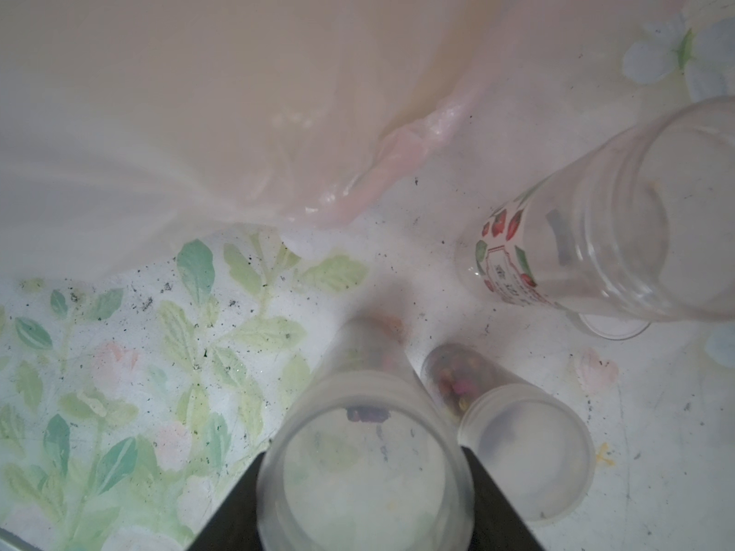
(1) Is pixel <595, 378> nearer to the camera than pixel <607, 152>, or the other way round?
Solution: pixel <607, 152>
(2) depth from camera for pixel <60, 451>
Measure in cm.
Solution: about 24.6 cm
(3) At what distance from the camera does pixel <78, 481> appear, in cm?
Solution: about 24.6 cm
(4) Estimate the real-world distance between pixel <60, 451> and pixel <607, 152>. Measure in cm.
Solution: about 40.5 cm
